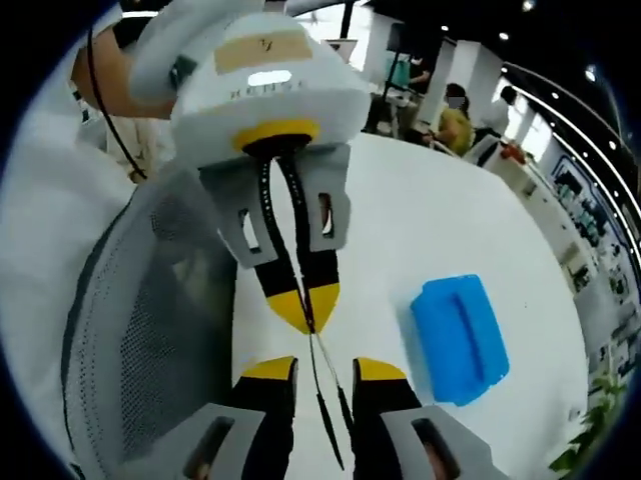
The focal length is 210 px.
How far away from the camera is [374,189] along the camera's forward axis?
433 millimetres

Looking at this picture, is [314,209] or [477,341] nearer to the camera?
[314,209]

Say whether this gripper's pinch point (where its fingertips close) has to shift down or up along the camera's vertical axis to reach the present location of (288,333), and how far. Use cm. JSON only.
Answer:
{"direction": "down", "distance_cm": 3.0}

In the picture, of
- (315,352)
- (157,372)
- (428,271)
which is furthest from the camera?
(428,271)

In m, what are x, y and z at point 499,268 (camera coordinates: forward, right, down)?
(0.363, 0.406, 0.028)

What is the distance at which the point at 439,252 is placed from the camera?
0.354 metres

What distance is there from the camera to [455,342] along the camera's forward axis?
9.89 inches

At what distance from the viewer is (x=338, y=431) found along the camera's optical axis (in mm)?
175

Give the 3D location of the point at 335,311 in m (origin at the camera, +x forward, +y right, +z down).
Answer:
(0.263, 0.016, 0.071)

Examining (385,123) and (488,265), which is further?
(385,123)

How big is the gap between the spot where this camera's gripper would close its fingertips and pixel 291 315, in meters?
0.034

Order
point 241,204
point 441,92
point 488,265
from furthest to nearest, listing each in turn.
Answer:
point 441,92, point 488,265, point 241,204

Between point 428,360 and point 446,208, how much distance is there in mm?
371

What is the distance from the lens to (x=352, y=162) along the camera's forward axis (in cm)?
49.2

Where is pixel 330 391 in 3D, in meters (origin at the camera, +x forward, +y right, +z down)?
(0.204, 0.008, 0.152)

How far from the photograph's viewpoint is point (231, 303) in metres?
0.263

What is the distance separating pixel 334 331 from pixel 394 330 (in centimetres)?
8.2

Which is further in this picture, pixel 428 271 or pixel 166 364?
pixel 428 271

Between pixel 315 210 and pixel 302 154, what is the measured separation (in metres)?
0.031

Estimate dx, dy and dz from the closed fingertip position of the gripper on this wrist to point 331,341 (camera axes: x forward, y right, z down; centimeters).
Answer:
(11.4, 0.6, 4.0)

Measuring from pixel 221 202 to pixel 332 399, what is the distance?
222 millimetres

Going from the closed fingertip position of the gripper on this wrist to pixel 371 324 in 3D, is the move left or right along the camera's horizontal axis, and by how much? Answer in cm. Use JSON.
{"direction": "right", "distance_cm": 5.8}

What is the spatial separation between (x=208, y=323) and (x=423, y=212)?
0.441 meters

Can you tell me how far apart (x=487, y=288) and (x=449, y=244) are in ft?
0.403

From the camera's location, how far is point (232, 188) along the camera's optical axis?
9.8cm

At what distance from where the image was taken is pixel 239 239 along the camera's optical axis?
0.357ft

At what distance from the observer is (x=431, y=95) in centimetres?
293.1
